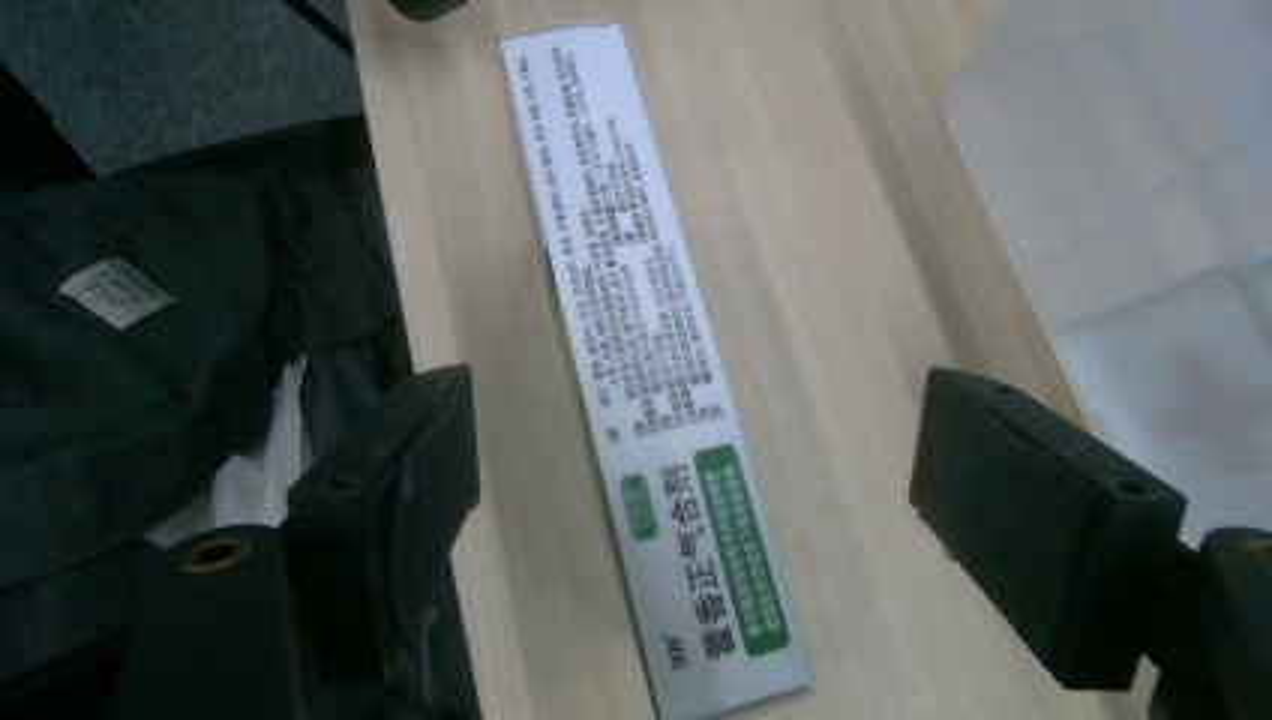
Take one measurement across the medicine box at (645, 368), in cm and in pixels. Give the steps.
True size ≈ 2.6 cm
Edge pixels: (581, 387), (716, 348)
Size in the image = √((716 − 581)² + (387 − 348)²) = 141 px
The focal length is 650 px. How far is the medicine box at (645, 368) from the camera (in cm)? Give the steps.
Depth = focal length × true size ÷ size in the image = 650 × 2.6 ÷ 141 = 12.0 cm
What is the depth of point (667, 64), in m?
0.252
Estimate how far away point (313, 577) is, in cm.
6.6
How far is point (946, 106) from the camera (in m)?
0.252
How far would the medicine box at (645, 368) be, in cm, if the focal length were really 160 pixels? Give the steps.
Depth = focal length × true size ÷ size in the image = 160 × 2.6 ÷ 141 = 3.0 cm
